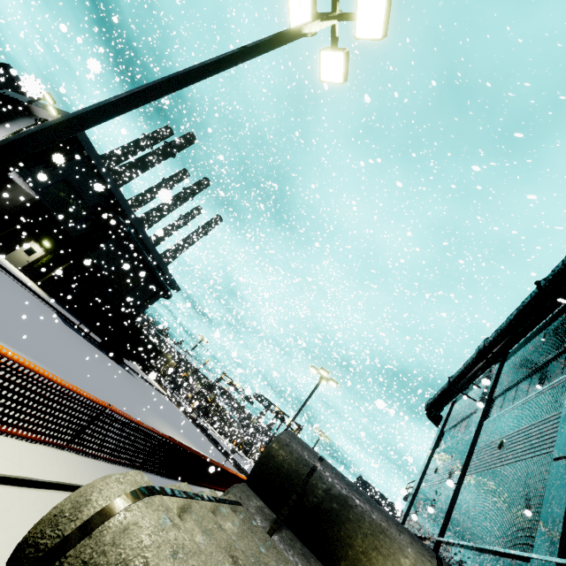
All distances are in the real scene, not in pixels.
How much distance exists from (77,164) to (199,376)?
6648 centimetres

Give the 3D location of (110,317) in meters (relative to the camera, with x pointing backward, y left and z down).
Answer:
(-25.16, 15.37, 3.03)

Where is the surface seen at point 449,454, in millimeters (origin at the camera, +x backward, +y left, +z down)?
(-17297, -10189, 10459)

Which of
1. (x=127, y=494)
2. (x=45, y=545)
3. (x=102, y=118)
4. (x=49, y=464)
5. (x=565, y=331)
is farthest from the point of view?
(x=565, y=331)

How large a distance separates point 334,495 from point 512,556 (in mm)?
5252

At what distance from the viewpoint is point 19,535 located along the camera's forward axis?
3.65m

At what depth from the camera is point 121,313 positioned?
25.9 m

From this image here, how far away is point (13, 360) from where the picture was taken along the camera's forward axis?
438 cm

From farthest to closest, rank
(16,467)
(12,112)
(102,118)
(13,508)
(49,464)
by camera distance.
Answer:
(12,112) > (49,464) > (16,467) > (13,508) > (102,118)

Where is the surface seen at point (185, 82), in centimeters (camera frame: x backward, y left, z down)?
(-429, 148, -304)

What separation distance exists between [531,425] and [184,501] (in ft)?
41.5

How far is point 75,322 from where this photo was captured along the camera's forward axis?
85.8ft

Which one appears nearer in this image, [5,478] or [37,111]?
[5,478]

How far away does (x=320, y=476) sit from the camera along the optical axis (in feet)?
23.5

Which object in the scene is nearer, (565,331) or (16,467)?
(16,467)

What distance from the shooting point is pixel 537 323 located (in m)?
11.9

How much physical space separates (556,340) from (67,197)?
34626 mm

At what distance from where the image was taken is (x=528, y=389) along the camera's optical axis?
12250mm

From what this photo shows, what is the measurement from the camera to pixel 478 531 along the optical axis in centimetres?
984

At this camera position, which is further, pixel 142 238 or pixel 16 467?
pixel 142 238

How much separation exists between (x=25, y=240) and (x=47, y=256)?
2.11 metres

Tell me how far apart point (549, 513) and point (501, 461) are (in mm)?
4608

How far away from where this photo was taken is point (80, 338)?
22578 millimetres
